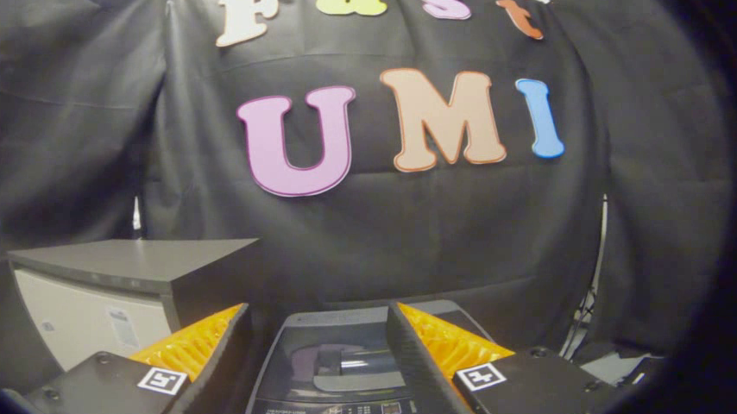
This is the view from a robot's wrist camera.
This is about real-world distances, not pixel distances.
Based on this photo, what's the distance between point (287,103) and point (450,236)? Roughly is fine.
54 cm

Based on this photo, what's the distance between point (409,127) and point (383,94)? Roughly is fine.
11 cm

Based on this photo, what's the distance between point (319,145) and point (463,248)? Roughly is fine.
45 cm

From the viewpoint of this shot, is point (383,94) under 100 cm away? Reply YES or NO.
YES

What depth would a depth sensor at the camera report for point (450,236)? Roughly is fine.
66 cm

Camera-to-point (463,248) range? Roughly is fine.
67 cm

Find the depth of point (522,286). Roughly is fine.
69 cm

